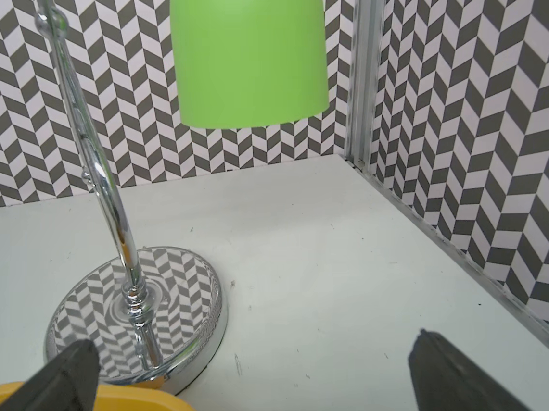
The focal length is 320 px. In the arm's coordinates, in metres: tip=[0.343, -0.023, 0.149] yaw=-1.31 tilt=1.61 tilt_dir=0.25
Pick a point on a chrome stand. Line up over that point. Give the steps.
Chrome stand: pixel (177, 301)
Going straight down, the gripper lands: below the picture
Error right in the picture ~ -0.054 m
Error up in the picture ~ 0.128 m
Picture right, in the arm's axes = (cos(yaw), sin(yaw)) = (cos(-1.31), sin(-1.31)) = (0.258, -0.966)
Picture up, in the arm's axes = (-sin(yaw), cos(yaw)) = (0.966, 0.258)
Move = error right * picture right + error up * picture up = -0.054 * (0.258, -0.966) + 0.128 * (0.966, 0.258) = (0.110, 0.085) m
Goal = tip + move = (0.343, -0.023) + (0.110, 0.085) = (0.453, 0.062) m
Length of the move = sqrt(0.110**2 + 0.085**2) = 0.139 m
Lined up to begin with (within 0.02 m)? 0.139 >= 0.02, so no
